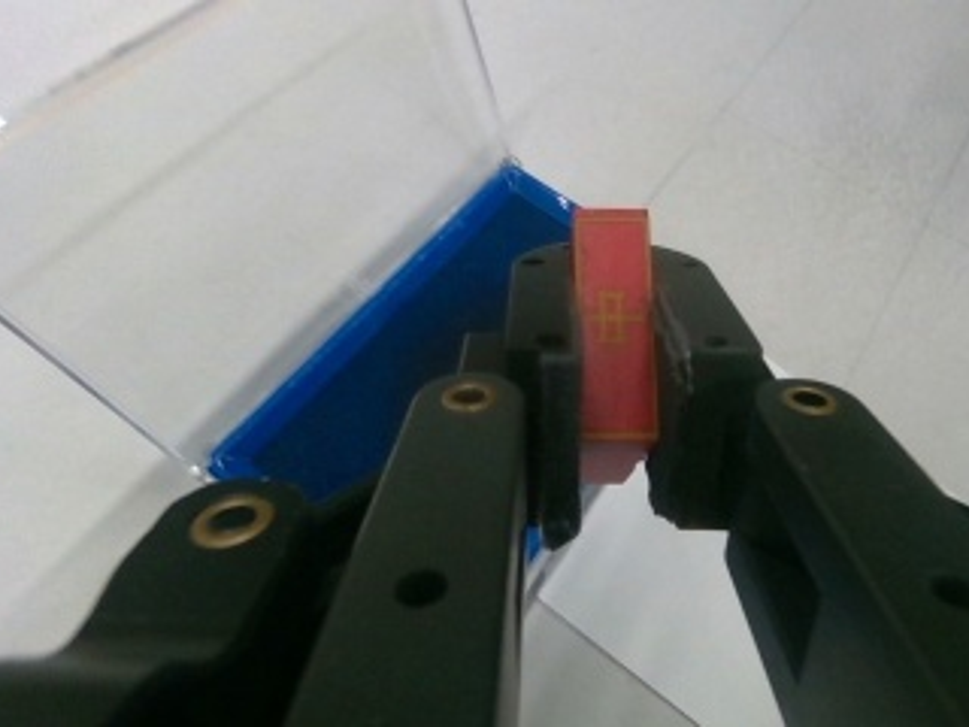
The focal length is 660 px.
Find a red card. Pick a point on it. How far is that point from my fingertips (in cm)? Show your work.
Where the fingertips would meet: at (586, 335), depth ≈ 10.8 cm
Red card: at (613, 231), depth ≈ 10.7 cm
Forward = object depth − fingertip depth = 10.7 − 10.8 = -0.1 cm
Right of the fingertips ≈ 0.4 cm
Down from the fingertips ≈ -1.7 cm
Distance = √(forward² + right² + down²) = √((-0.1)² + 0.4² + (-1.7)²) = 1.7 cm
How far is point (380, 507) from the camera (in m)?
0.062
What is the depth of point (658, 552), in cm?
18.5
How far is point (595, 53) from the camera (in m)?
0.278
